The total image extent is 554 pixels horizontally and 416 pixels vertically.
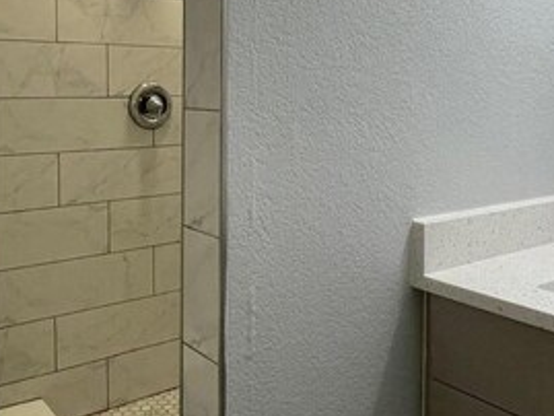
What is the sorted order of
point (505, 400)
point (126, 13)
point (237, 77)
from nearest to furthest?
point (237, 77) → point (505, 400) → point (126, 13)

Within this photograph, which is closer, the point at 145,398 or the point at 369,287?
the point at 369,287

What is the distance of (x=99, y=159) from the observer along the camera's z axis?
7.70 ft

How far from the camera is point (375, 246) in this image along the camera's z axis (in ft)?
4.26

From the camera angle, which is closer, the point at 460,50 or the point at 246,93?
the point at 246,93

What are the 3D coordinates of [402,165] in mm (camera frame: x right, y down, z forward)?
(261, -92, 1308)

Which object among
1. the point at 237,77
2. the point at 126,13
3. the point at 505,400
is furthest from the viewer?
the point at 126,13

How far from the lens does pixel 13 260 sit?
2242mm

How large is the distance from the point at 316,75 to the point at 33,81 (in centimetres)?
136

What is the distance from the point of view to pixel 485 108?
1.43 metres

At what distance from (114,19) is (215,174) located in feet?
4.69

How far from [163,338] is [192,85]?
1.72 meters

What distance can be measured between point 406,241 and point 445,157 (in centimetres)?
21

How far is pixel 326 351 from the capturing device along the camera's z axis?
4.16 feet

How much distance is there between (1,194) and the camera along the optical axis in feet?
7.11

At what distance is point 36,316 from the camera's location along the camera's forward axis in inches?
91.8

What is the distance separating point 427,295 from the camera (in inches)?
54.0

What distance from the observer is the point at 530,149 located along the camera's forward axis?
157 cm

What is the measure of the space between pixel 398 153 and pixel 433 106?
144 millimetres

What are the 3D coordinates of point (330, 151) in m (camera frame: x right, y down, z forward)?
(0.10, -0.11, 1.19)

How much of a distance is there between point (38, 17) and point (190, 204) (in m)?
1.33

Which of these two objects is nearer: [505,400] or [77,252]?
[505,400]

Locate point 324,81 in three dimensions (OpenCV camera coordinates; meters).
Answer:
(0.09, -0.24, 1.16)
